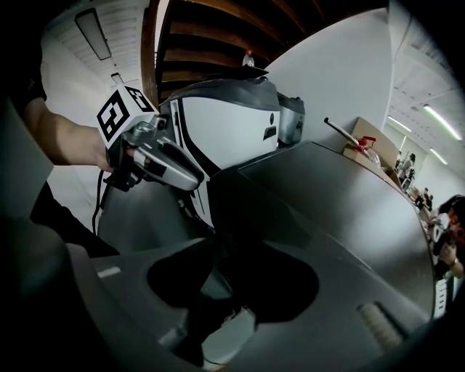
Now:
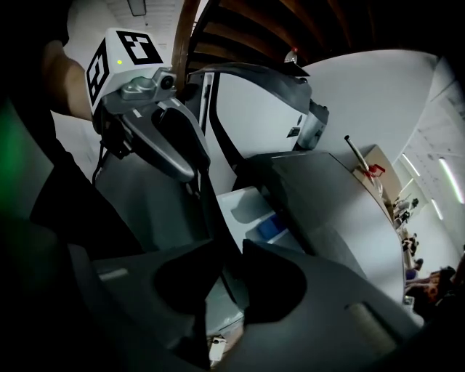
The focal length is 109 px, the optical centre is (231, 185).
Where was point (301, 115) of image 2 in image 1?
[272, 113]
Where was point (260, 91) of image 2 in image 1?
[221, 104]
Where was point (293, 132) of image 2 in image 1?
[269, 132]
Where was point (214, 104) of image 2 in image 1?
[185, 128]
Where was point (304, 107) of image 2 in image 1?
[272, 105]
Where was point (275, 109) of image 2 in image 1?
[241, 116]
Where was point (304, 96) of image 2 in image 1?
[269, 94]
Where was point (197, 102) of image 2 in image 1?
[172, 130]
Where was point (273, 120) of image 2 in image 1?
[243, 128]
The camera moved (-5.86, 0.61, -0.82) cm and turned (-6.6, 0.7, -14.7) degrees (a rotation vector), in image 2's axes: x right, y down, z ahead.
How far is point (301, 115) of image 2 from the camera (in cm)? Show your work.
Match in image 1: (272, 113)
Lens distortion: too large to triangulate
Estimated depth ≈ 40.9 cm
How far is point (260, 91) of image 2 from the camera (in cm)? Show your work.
Match in image 1: (221, 104)
Lens distortion: too large to triangulate
Estimated depth ≈ 28.8 cm
